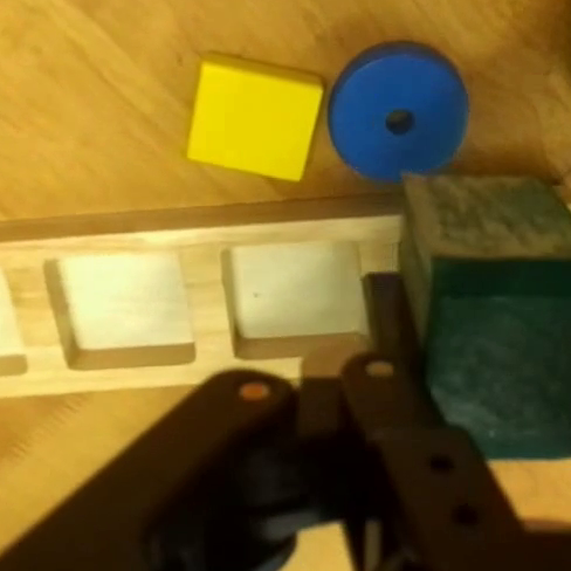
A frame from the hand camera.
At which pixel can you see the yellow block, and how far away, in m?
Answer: <256, 118>, 0.228 m
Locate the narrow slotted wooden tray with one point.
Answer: <208, 293>
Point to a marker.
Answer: Not in frame.
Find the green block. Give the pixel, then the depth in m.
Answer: <513, 363>, 0.140 m
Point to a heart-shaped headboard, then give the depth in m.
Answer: No heart-shaped headboard in this image.
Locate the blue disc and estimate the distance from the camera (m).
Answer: <398, 111>, 0.234 m
